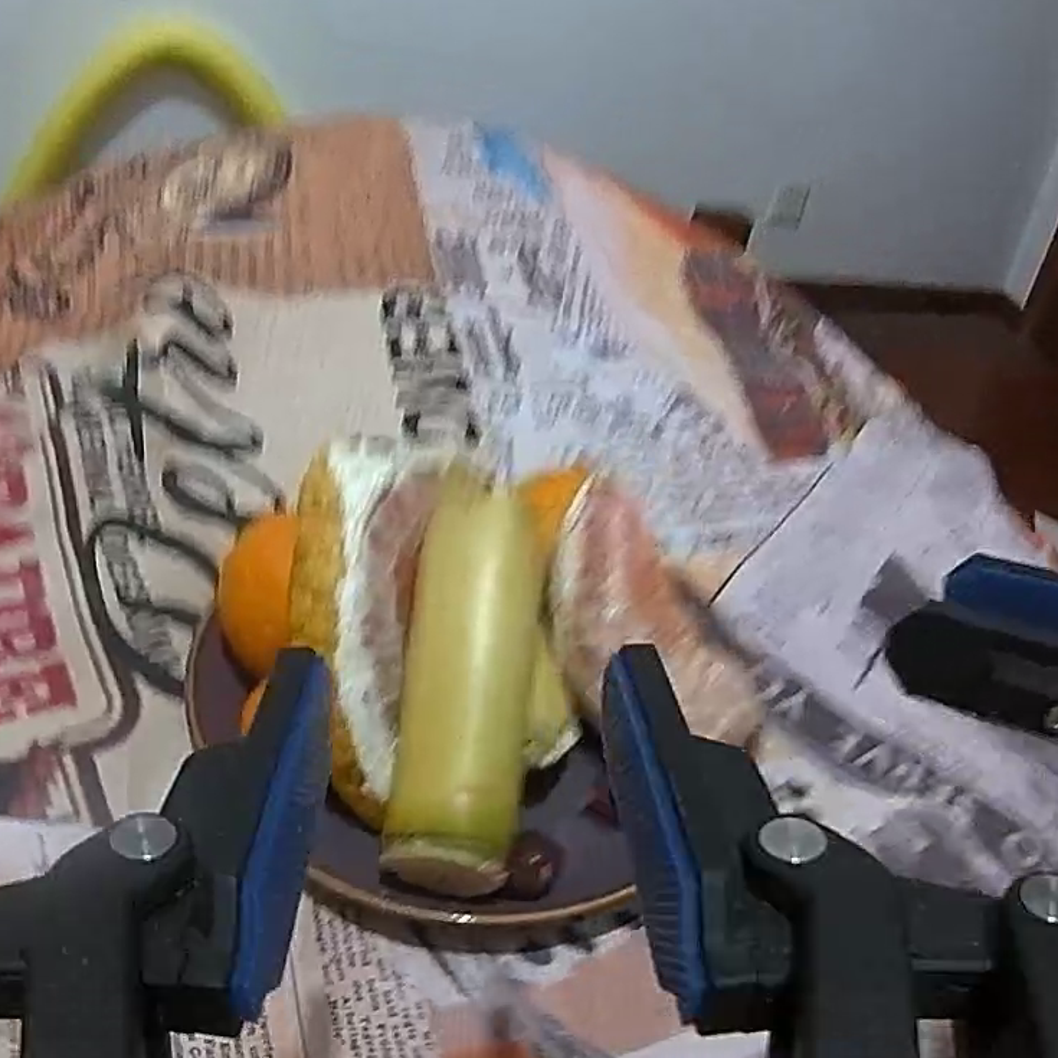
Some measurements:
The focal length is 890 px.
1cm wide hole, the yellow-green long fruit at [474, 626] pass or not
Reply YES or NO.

NO.

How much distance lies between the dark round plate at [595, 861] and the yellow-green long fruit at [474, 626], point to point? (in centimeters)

8.2cm.

